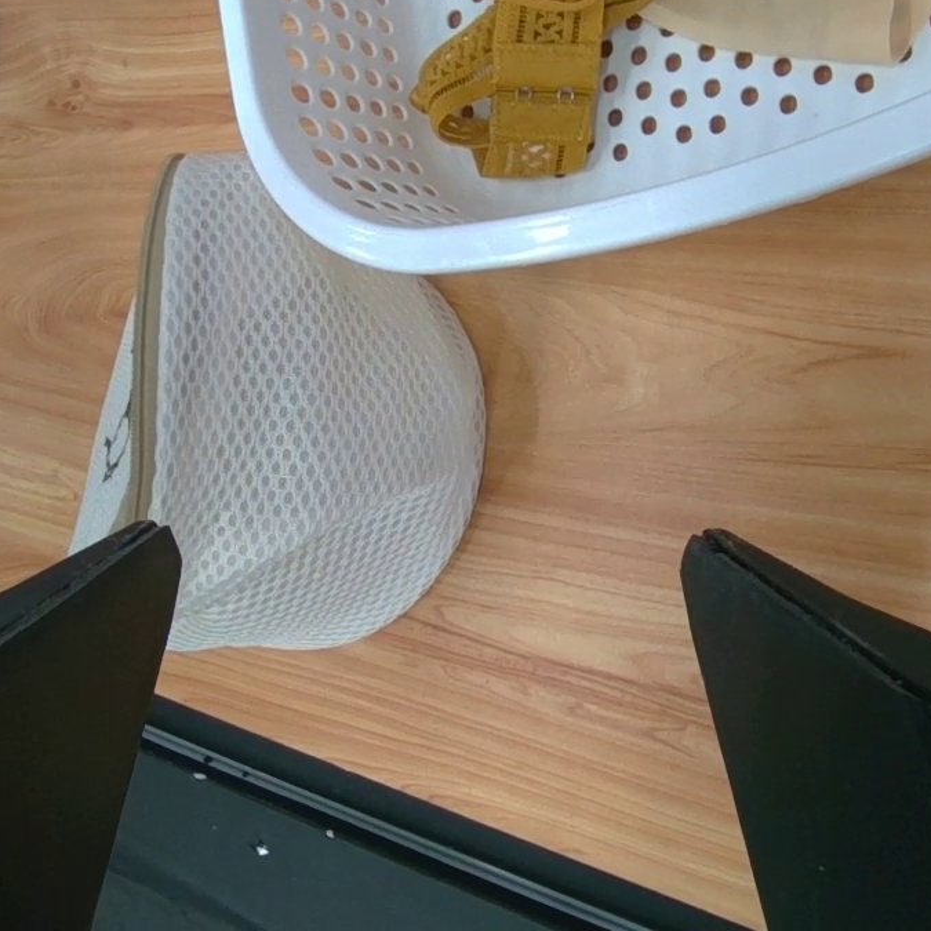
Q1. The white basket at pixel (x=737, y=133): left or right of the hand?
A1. Right for the white basket at pixel (x=737, y=133).

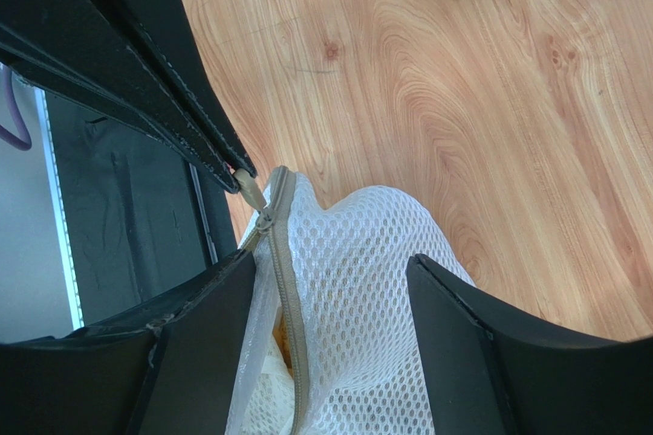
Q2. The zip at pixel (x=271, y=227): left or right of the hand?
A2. Left for the zip at pixel (x=271, y=227).

